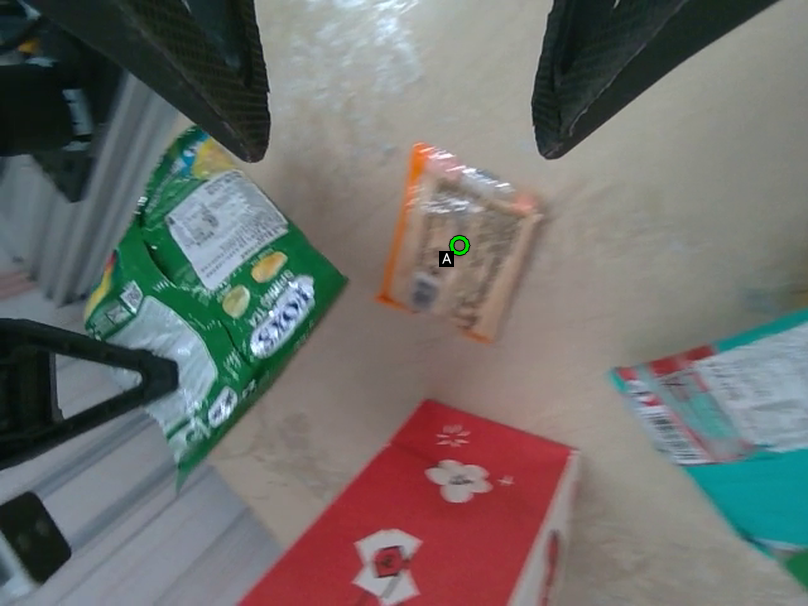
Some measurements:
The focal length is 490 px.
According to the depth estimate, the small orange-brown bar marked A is 0.272 m from the camera.
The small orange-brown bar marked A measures 0.078 m across.
